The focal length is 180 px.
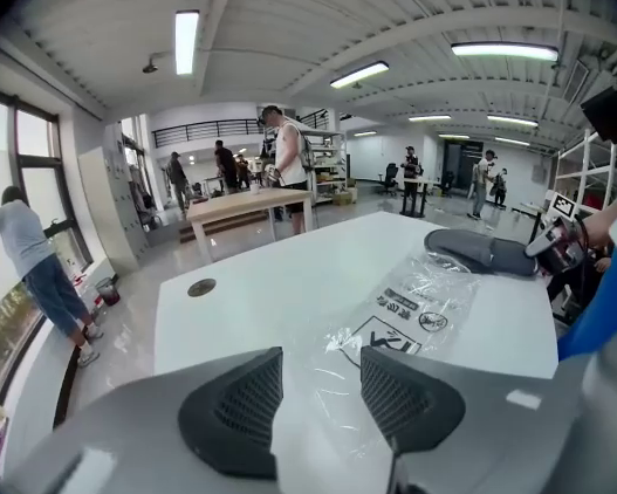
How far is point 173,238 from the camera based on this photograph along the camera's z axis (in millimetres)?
3215

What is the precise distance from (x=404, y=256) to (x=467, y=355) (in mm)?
258

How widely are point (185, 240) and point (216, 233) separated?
595 millimetres

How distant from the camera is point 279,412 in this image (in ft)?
0.404

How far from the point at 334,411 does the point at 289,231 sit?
3008mm

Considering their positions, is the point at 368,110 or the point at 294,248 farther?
the point at 368,110

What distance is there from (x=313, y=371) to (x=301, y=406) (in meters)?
0.040

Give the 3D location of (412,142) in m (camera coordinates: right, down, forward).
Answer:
(3.708, -3.925, 5.414)

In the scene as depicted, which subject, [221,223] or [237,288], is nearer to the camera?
[237,288]

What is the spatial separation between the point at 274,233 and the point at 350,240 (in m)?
2.121

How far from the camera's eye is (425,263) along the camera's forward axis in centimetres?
33.7

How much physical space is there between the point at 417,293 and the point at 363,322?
118mm

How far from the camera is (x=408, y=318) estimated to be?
0.212m

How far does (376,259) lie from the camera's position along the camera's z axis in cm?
37.3

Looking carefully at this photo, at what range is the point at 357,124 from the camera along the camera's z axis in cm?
608.1

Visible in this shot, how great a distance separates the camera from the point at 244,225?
12.025ft

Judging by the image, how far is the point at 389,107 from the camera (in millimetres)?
4137

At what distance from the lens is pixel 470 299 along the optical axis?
0.223 m

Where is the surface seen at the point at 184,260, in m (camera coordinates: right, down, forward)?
(-1.796, 0.162, 2.283)

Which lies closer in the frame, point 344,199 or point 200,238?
point 200,238

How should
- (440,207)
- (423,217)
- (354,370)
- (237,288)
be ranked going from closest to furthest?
(354,370), (237,288), (423,217), (440,207)

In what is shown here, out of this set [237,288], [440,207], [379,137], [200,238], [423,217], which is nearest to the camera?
[237,288]

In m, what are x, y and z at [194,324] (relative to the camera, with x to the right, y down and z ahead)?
(-0.175, 0.115, 0.229)
